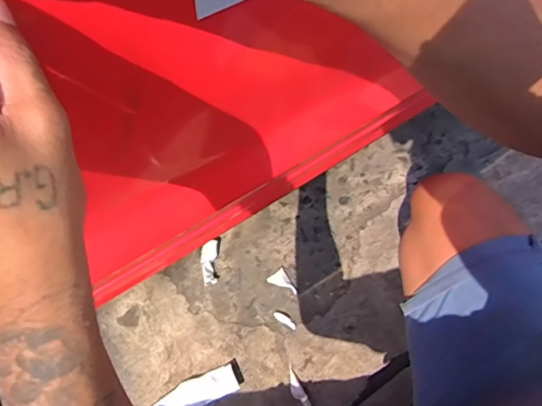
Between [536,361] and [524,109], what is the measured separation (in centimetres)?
32.1

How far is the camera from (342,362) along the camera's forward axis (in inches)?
28.94

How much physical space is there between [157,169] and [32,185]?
67.2cm

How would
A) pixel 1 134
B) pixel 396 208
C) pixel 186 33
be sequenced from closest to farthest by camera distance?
pixel 1 134 → pixel 186 33 → pixel 396 208

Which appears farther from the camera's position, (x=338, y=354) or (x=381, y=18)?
(x=338, y=354)

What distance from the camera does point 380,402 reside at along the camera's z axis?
729mm

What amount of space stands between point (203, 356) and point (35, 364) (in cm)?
56.8

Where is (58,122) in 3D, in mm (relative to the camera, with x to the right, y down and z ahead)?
(-86, -33, 186)

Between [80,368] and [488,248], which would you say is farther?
[488,248]

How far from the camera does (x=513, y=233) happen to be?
0.543m

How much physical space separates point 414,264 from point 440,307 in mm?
72

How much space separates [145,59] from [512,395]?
18.46 inches

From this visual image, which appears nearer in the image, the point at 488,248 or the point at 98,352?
the point at 98,352

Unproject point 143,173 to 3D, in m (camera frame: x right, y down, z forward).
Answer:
(-0.227, -0.052, 0.816)

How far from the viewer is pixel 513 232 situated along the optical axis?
544 mm

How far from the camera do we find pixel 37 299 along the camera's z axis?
187mm

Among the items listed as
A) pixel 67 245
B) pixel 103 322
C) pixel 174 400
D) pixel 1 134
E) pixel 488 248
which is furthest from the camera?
pixel 103 322

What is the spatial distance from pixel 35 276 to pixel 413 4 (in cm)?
19.6

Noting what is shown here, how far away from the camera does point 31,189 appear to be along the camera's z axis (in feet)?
0.569

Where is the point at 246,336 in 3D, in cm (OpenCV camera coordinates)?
(-4.0, 21.8, 74.6)

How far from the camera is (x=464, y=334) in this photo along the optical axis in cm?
49.5

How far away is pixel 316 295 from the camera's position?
30.76 inches

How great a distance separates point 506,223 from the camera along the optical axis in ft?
1.799
